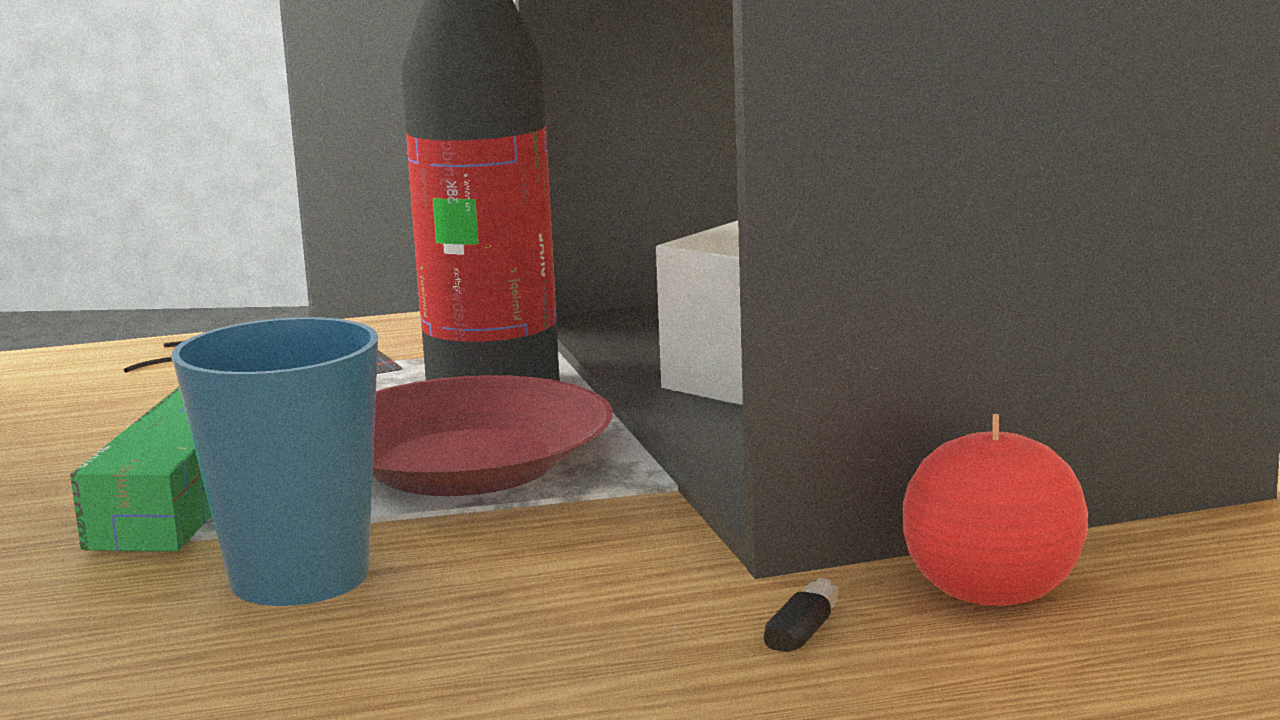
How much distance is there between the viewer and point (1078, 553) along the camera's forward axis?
27.59 inches

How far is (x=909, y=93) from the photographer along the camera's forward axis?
0.712 metres

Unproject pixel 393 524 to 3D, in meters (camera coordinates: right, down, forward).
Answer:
(-0.115, 0.077, 0.828)

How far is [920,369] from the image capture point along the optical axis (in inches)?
29.38

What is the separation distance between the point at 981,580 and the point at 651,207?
0.497 metres

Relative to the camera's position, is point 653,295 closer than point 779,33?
No

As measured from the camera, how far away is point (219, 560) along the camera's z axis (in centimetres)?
79.5

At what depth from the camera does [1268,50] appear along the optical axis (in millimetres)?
752

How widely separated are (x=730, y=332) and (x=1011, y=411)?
0.208 m

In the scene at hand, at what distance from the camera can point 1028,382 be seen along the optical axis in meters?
0.762

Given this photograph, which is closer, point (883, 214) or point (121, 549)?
point (883, 214)

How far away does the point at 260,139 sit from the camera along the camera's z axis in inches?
168.55

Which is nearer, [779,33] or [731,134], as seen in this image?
[779,33]

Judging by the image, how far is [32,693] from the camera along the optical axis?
2.218ft

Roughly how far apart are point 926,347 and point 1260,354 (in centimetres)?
16.3

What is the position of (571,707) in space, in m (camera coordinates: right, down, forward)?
(-0.025, 0.127, 0.648)

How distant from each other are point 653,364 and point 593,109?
0.184 metres
